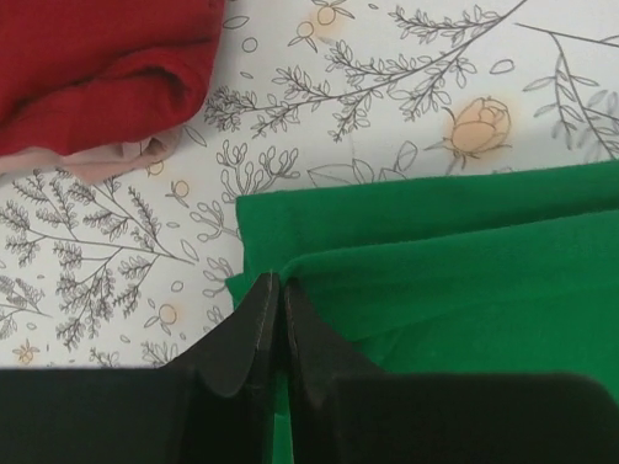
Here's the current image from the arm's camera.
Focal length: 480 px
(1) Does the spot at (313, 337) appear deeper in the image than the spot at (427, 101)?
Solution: no
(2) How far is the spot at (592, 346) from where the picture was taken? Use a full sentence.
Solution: From where the picture was taken, the spot at (592, 346) is about 15.2 centimeters away.
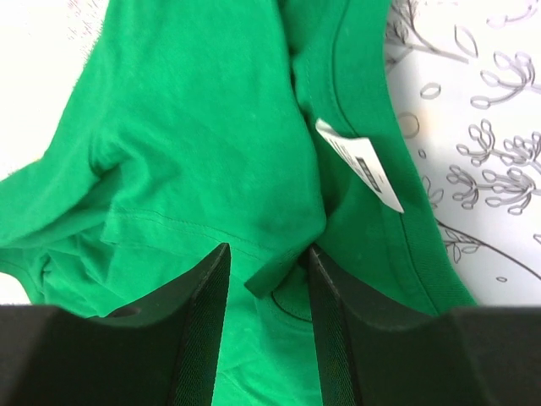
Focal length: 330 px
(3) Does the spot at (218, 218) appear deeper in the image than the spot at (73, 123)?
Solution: no
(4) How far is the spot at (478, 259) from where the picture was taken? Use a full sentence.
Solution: From where the picture was taken, the spot at (478, 259) is about 12.0 centimeters away.
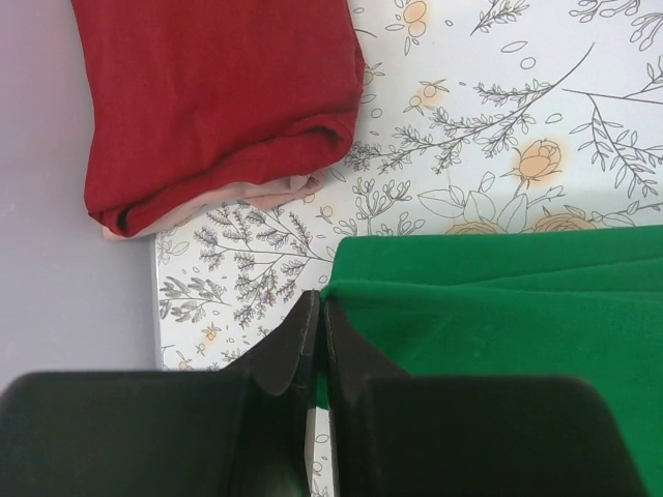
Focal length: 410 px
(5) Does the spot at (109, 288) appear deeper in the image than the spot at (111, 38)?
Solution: yes
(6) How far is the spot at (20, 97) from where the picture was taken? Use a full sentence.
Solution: From where the picture was taken, the spot at (20, 97) is about 29.3 centimeters away.
